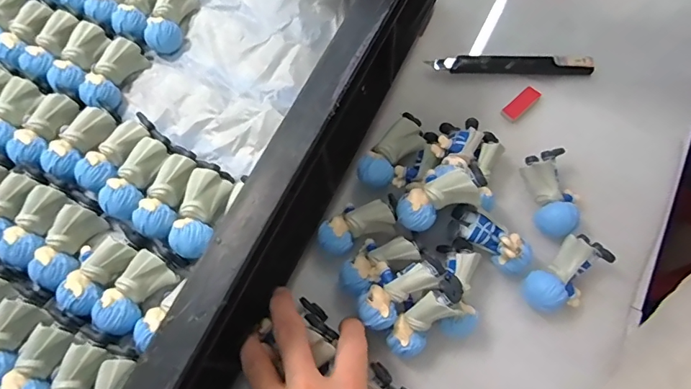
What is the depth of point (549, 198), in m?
0.330
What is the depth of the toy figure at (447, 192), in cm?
30.4
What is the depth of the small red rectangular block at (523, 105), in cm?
37.8
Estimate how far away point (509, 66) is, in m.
0.380
